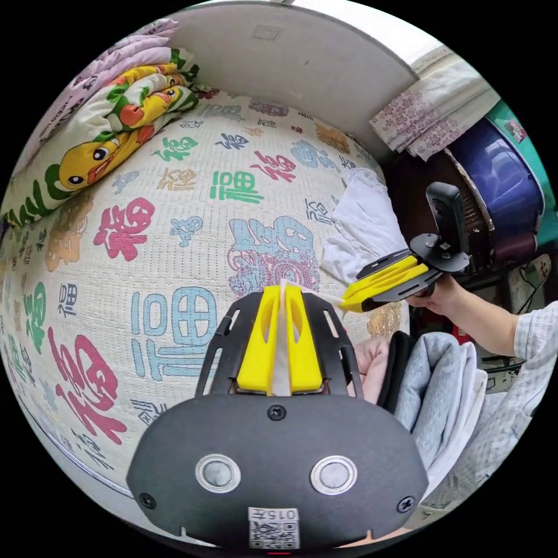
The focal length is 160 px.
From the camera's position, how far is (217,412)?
0.044 meters

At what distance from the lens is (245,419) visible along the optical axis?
0.141 ft
